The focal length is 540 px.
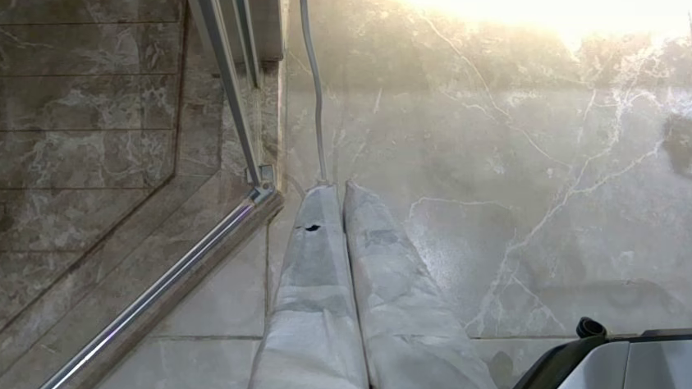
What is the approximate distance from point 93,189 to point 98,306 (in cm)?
14.1

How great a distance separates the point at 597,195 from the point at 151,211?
54.0 centimetres

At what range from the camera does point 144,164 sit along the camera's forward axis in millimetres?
616

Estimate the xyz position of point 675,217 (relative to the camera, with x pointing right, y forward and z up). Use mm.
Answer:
(392, 676, -29)

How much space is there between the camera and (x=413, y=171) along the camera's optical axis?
2.191 ft

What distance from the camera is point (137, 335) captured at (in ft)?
1.828

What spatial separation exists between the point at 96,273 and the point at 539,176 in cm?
54.4

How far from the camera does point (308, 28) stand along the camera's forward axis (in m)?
0.718

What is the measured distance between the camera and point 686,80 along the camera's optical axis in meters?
0.736

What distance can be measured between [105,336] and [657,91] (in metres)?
0.743

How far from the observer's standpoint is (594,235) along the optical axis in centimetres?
66.1

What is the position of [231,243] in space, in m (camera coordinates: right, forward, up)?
(-0.136, 0.599, -0.057)

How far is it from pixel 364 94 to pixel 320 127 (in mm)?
74

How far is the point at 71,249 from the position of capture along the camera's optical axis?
0.571m

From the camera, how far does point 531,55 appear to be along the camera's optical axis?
73.2cm

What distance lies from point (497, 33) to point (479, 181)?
21.4 cm

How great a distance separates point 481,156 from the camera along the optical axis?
68.1 cm

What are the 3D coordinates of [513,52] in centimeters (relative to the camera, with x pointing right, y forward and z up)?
(21.5, 73.1, 18.6)
